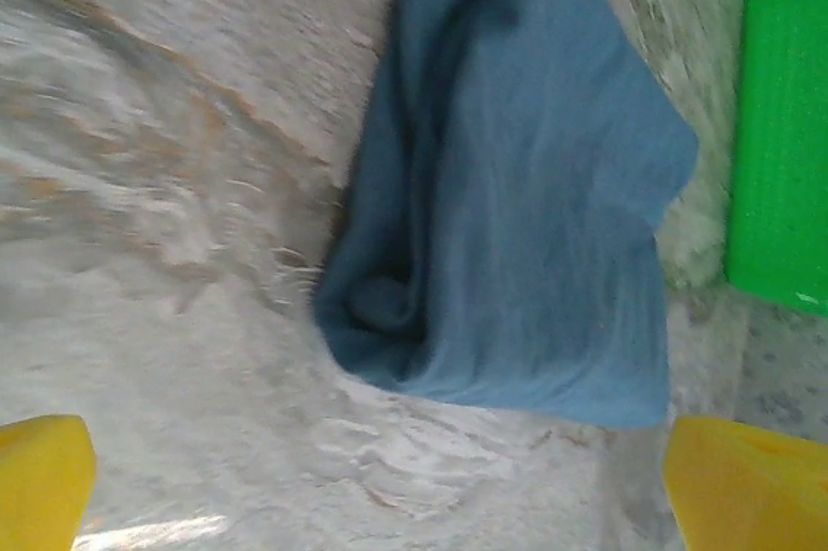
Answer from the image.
Forward gap along the approach axis between gripper tips and the cloth @ (x=493, y=276), in cm? about 10.3 centimeters
Which way is the cloth @ (x=493, y=276), left or right of the gripper jaws? right
